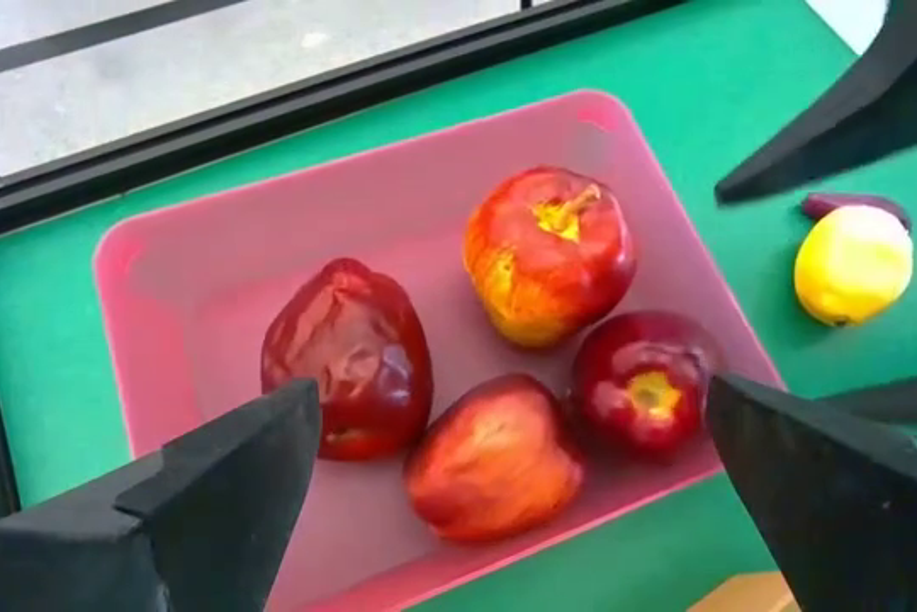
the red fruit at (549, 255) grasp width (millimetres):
72
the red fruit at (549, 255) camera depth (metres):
0.228
